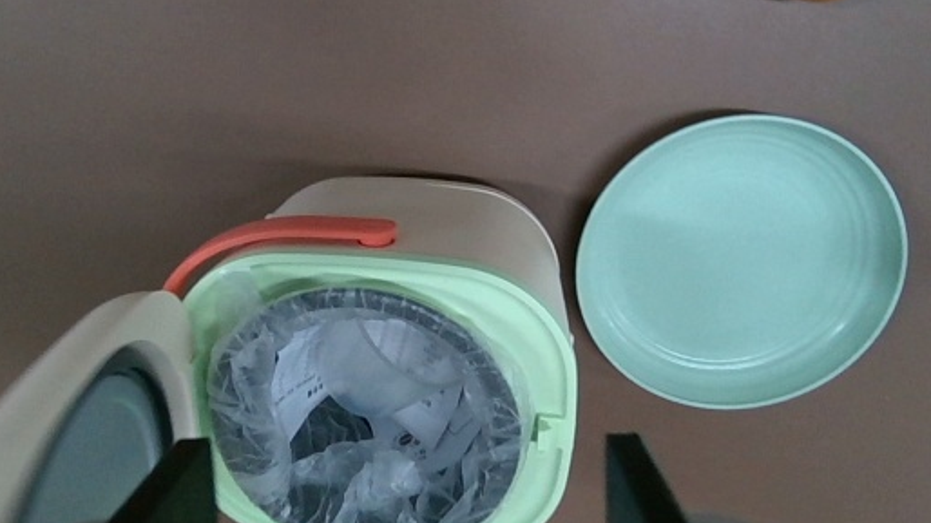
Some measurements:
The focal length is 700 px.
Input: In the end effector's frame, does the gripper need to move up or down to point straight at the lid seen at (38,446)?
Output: down
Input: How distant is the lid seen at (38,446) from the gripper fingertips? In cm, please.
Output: 12.1 cm
